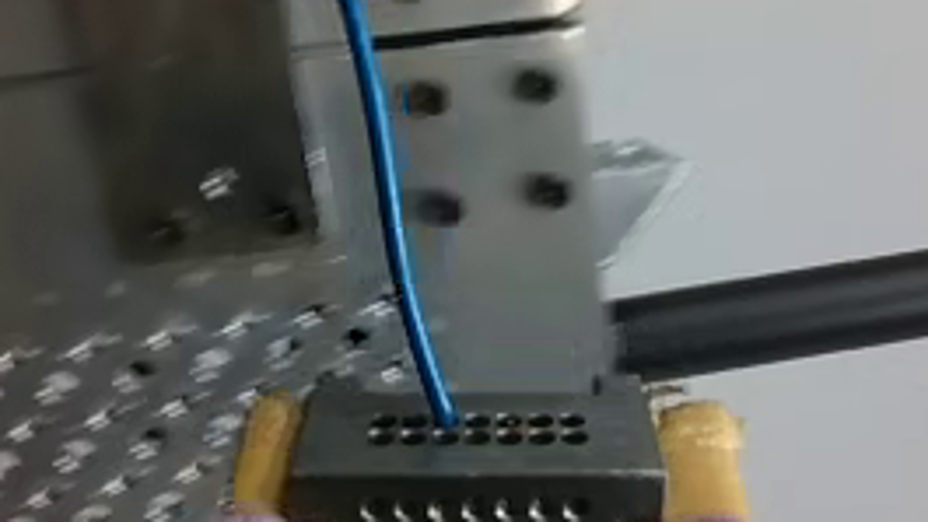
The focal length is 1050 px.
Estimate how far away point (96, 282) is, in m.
0.28
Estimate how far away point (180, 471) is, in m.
0.29
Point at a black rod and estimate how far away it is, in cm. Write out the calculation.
Pixel: (758, 320)
Edges: (912, 255), (925, 335)
Size in pixels = √((925 - 912)² + (335 - 255)²) = 81 px
Physical size ≈ 2.7 cm
Distance from the camera = focal length · physical size / size in pixels = 1050 · 2.7 / 81 = 35.0 cm
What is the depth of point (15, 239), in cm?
26.9
